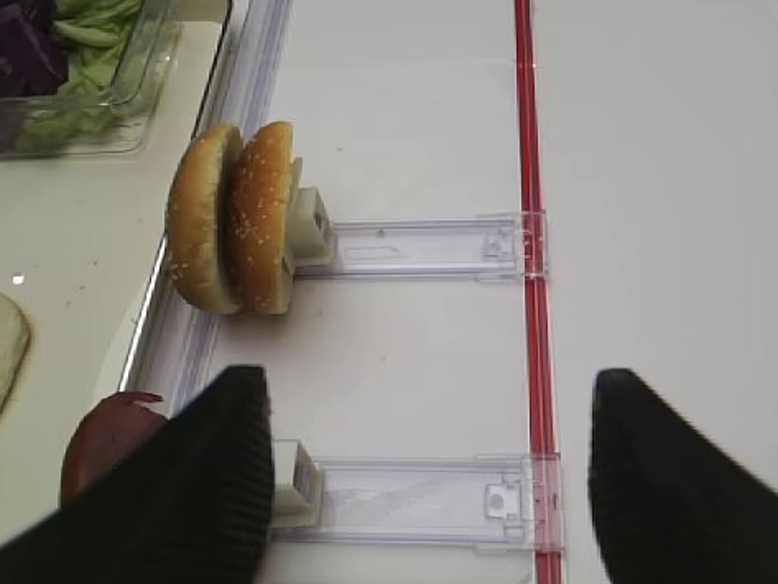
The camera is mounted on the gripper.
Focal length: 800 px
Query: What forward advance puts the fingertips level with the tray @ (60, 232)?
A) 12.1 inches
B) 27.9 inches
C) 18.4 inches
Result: A
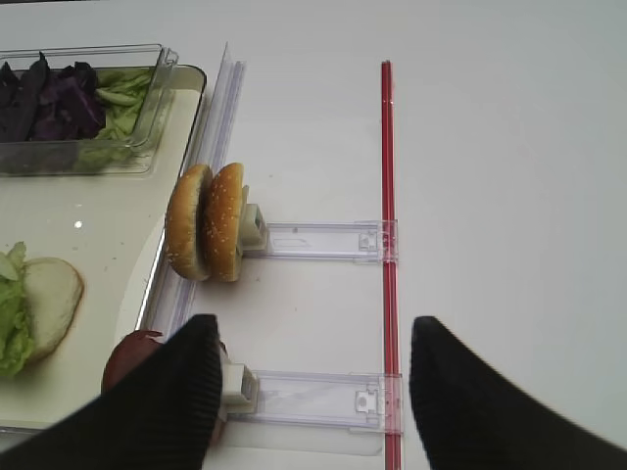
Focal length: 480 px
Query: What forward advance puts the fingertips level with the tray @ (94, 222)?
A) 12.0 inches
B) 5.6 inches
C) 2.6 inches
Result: A
